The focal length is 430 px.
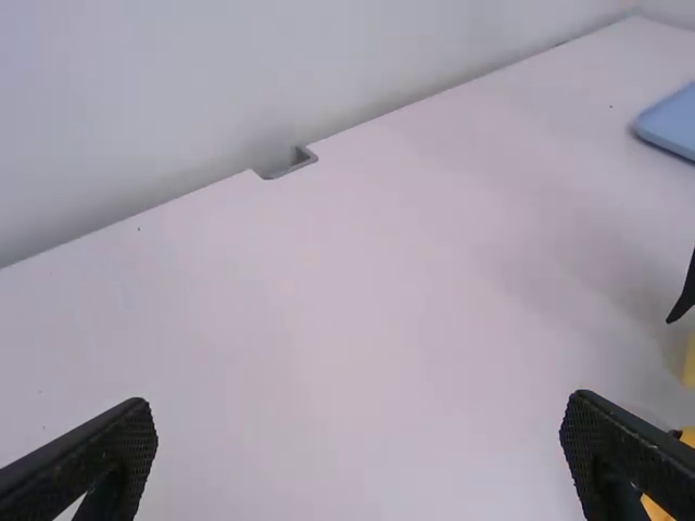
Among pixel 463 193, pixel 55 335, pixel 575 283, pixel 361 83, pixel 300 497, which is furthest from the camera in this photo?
pixel 361 83

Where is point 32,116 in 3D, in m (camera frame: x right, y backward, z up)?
(-0.240, -0.311, 0.110)

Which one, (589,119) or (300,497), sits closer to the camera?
(300,497)

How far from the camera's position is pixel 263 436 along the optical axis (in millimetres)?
253

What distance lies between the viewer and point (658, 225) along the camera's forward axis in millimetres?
396

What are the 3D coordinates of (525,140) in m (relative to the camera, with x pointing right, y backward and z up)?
(0.196, -0.491, 0.145)

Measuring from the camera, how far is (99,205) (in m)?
0.381

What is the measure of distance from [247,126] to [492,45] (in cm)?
39.4

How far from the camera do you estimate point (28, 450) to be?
0.243 metres

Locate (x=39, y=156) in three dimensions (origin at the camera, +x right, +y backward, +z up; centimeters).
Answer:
(-24.9, -32.9, 8.5)

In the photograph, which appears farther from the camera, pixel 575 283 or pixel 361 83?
pixel 361 83

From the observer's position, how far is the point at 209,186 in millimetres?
417

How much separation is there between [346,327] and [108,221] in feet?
0.843

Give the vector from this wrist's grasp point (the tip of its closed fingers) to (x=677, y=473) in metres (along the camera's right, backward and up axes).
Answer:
(0.047, 0.032, 0.003)

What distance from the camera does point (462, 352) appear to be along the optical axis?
0.975 feet

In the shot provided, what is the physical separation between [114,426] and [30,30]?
12.84 inches

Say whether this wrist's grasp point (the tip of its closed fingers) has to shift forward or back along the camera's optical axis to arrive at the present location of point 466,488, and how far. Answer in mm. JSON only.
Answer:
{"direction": "forward", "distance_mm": 143}

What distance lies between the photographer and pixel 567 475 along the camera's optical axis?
0.800 ft

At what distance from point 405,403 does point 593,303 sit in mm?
176

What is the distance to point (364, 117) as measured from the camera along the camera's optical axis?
530mm

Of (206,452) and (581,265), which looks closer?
(206,452)

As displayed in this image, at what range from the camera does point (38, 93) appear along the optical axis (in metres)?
0.305

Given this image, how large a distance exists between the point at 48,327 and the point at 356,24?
0.395 metres

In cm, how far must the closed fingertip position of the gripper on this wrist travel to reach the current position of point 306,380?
19.1

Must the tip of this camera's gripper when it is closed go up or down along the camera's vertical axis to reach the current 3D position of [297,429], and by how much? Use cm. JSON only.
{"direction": "down", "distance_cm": 6.6}

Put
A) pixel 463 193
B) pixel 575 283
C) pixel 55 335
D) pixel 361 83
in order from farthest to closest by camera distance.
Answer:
pixel 361 83 > pixel 463 193 > pixel 575 283 > pixel 55 335

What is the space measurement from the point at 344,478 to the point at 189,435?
0.096 meters
